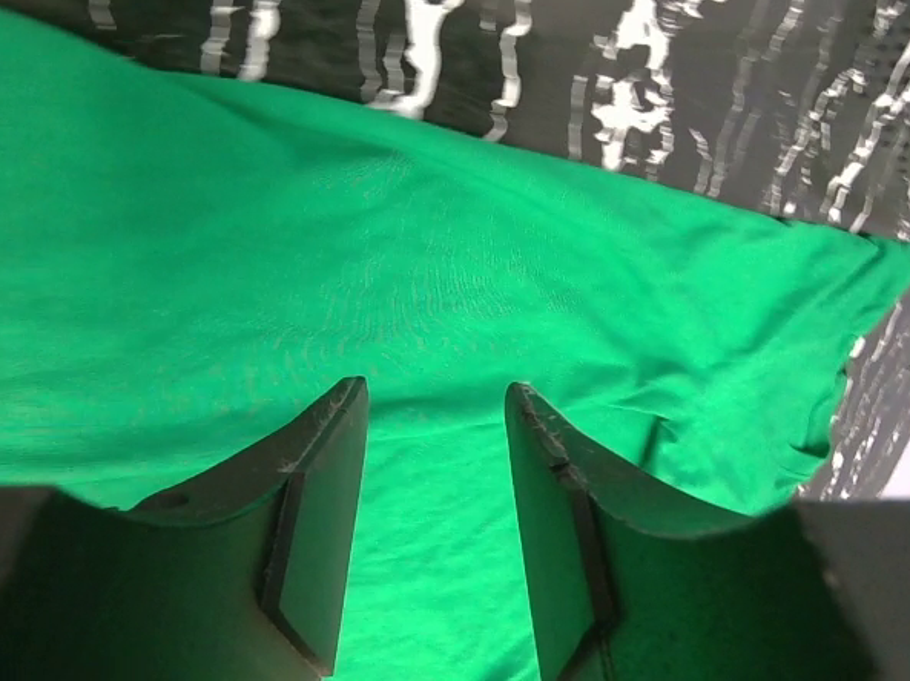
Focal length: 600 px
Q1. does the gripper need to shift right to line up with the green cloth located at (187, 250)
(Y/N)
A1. N

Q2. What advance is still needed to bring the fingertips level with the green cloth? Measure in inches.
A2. The green cloth is 1.7 inches ahead.

